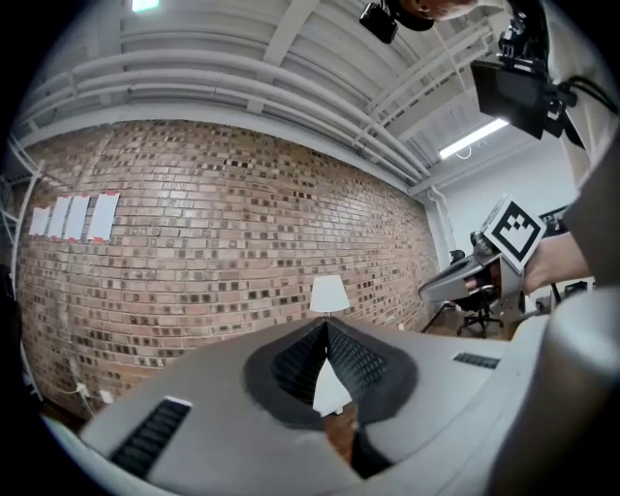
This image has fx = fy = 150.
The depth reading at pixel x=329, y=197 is 1.254m.
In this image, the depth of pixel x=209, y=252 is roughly 0.703m.
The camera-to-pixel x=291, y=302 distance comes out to 0.878m.
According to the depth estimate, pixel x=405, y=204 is 2.127m from the camera.
